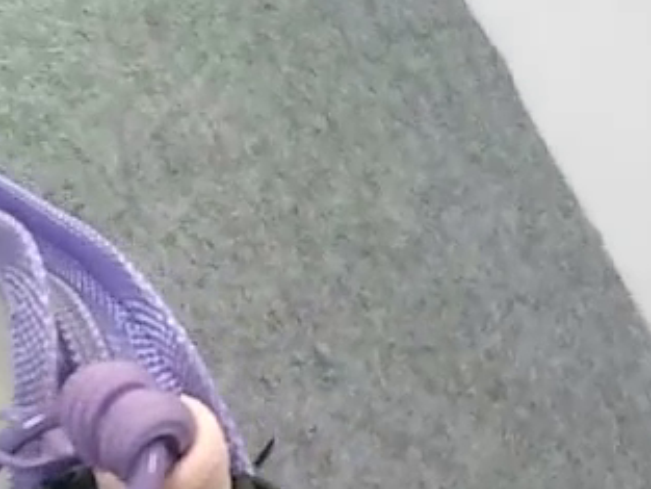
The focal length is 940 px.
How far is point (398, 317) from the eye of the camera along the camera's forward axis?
1.597ft

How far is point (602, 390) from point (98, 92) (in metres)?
0.319

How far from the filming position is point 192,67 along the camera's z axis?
0.479 m

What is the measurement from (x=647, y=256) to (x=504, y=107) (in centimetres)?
13.3

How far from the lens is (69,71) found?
436 millimetres

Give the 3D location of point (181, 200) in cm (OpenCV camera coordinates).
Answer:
(-6.8, -2.1, 44.7)

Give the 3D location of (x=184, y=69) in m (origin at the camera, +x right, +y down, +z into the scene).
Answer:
(-0.071, -0.087, 0.475)

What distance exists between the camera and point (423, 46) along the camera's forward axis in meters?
0.585

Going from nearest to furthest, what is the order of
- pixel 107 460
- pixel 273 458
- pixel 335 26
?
pixel 107 460 → pixel 273 458 → pixel 335 26

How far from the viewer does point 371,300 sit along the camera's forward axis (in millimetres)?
483

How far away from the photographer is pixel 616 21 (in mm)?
621

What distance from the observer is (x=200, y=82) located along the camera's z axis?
478 mm

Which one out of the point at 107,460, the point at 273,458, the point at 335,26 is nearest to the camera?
the point at 107,460

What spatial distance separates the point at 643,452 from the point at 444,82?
0.243 m

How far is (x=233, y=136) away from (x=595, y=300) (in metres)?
0.243

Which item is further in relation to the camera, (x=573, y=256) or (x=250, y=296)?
(x=573, y=256)

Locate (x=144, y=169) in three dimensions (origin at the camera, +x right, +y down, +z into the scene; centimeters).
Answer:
(-8.5, -3.5, 44.1)

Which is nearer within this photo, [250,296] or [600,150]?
[250,296]

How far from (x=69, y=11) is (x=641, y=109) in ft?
1.176

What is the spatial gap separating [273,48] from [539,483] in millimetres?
269

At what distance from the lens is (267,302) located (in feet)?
1.475

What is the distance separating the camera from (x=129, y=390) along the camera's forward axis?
11.0 centimetres

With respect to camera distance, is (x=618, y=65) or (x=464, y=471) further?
(x=618, y=65)
